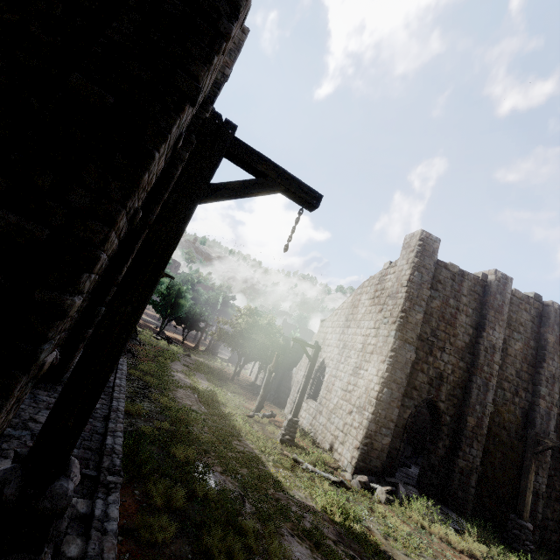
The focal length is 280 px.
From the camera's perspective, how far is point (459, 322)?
14.9m

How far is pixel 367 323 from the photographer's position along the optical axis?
16719 mm

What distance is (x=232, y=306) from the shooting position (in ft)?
239

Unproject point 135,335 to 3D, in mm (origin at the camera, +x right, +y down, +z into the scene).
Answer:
(-14966, 5742, 28938)

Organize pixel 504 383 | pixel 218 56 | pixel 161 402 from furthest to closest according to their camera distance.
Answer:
pixel 504 383 → pixel 161 402 → pixel 218 56

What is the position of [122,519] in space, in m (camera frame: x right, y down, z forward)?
(-2.74, 4.15, 4.85)

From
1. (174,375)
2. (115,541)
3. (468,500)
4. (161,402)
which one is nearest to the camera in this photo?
(115,541)

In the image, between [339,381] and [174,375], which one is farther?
[174,375]

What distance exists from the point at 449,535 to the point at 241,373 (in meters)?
32.1

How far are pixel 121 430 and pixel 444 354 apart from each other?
1456cm

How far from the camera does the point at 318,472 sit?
1055 centimetres

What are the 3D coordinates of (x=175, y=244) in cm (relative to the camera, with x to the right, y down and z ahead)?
(-100, -34, 268)

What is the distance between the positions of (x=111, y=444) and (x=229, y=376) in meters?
26.7

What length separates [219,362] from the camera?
128 ft

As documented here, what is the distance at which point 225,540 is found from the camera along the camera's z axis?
17.4 ft

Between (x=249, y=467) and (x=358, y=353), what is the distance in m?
9.55

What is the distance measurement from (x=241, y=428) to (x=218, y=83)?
13650 millimetres

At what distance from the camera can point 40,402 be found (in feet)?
19.5

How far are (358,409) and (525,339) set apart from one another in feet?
35.0

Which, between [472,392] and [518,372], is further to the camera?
[518,372]

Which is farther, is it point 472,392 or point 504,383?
point 504,383

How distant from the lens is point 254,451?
34.4ft

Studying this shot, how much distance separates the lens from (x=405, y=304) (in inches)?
546
